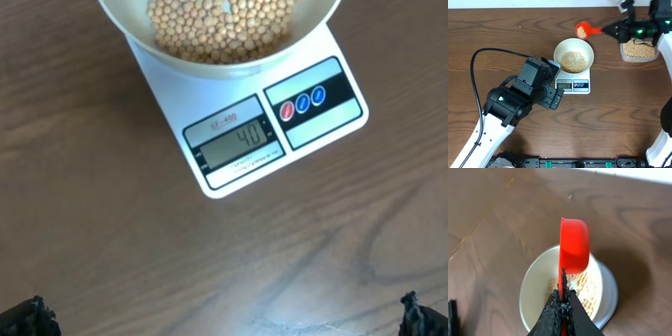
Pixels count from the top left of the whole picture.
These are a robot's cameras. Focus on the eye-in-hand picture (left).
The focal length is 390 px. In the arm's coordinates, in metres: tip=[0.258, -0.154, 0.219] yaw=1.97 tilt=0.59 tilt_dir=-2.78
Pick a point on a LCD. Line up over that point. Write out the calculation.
LCD: pixel (234, 142)
Spot straight below the gripper: (224, 268)
Gap right in the image ≈ 0.007 m
Gap up in the image ≈ 0.100 m
Image right, in the arm's axes = (cos(yaw), sin(yaw)) = (cos(1.97), sin(1.97)) = (-0.389, 0.921)
Image up, in the arm's axes = (-sin(yaw), cos(yaw)) = (-0.921, -0.389)
Move = gap right × image right + gap up × image up = 0.007 × (-0.389, 0.921) + 0.100 × (-0.921, -0.389) = (-0.095, -0.032) m
New position = tip + move = (0.258, -0.154) + (-0.095, -0.032) = (0.163, -0.186) m
Length of the move = √((-0.095)² + (-0.032)²) = 0.100 m
Lined up to begin with (within 0.02 m)? 0.100 ≥ 0.02, so no
